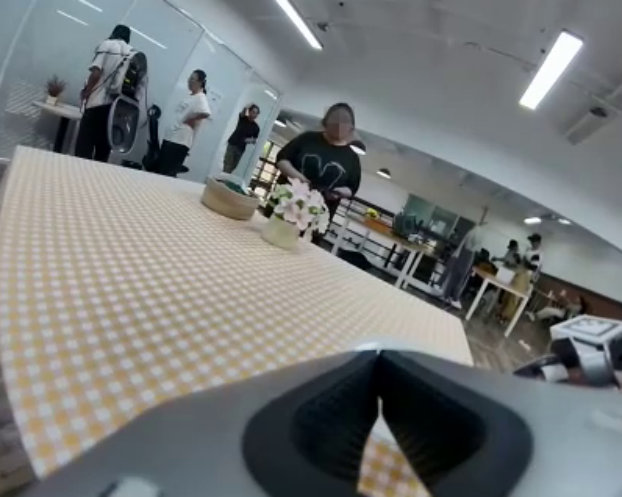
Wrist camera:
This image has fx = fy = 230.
Of the spot at pixel (x=282, y=55) and the spot at pixel (x=210, y=353), the shallower in depth is the spot at pixel (x=210, y=353).
The estimated depth of the spot at pixel (x=322, y=155) from the camera is 1.52m.
Between the spot at pixel (x=569, y=211) and the spot at pixel (x=432, y=60), the more distant from the lens is the spot at pixel (x=432, y=60).
The picture puts the spot at pixel (x=386, y=83) at a depth of 3.46m.
The estimated depth of the spot at pixel (x=314, y=164) from the camera is 1.53m.
The segment joining the spot at pixel (x=322, y=155) and the spot at pixel (x=386, y=83) has a length of 3.24m.
